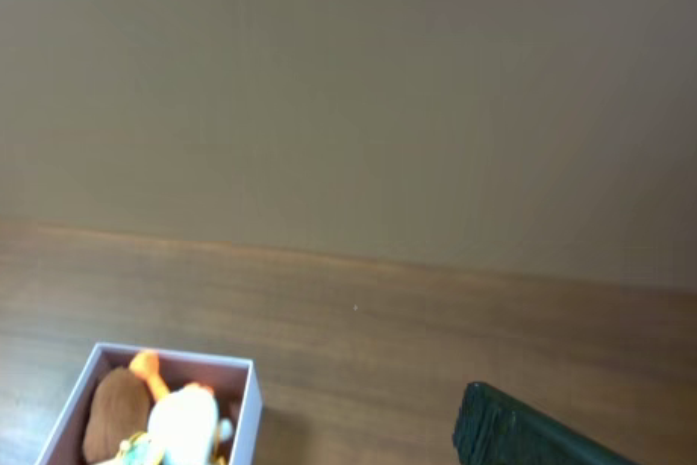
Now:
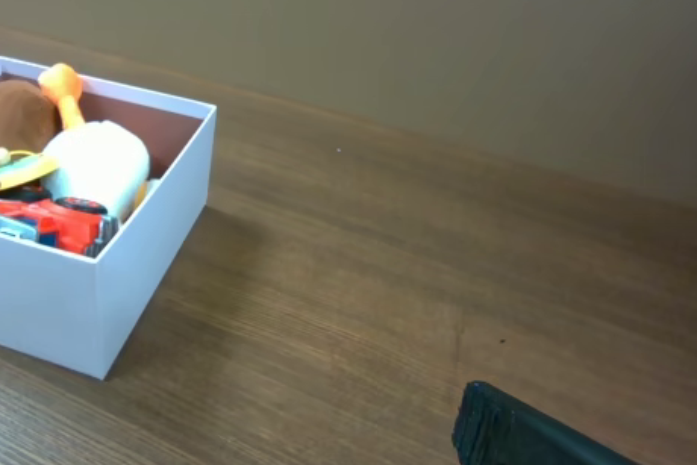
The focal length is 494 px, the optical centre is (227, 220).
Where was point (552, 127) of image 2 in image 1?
[531, 248]
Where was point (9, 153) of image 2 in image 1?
[129, 441]
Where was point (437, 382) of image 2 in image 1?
out of view
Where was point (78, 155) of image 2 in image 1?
[171, 428]
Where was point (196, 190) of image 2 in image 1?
[253, 419]
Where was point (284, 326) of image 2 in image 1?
out of view
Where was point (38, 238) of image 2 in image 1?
out of view
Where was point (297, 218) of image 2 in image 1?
[331, 401]
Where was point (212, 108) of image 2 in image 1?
[250, 367]
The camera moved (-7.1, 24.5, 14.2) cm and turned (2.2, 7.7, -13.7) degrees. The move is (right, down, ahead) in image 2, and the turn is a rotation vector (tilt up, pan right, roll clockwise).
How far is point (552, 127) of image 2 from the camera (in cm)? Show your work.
In image 1: (531, 248)
Lens distortion: small
Corrected for the turn = (531, 248) rotated by (-2.2, -7.7, 13.7) degrees = (432, 324)
Disparity in y = 324 − 127 = 197 px
Pixels from centre = 324 − 220 = 104 px
Depth = (focal length × move down − pixels from centre × move ahead) ÷ disparity = (494 × 24.5 − 104 × 14.2) ÷ 197 = (12103 − 1476.8) ÷ 197 = 10626.2 ÷ 197 = 53.9 cm
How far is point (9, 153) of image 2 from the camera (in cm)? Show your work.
In image 1: (129, 441)
Lens distortion: small
Corrected for the turn = (129, 441) rotated by (-2.2, -7.7, 13.7) degrees = (0, 435)
Disparity in y = 435 − 153 = 282 px
Pixels from centre = 435 − 220 = 215 px
Depth = (focal length × move down − pixels from centre × move ahead) ÷ disparity = (494 × 24.5 − 215 × 14.2) ÷ 282 = (12103 − 3053) ÷ 282 = 9050 ÷ 282 = 32.1 cm
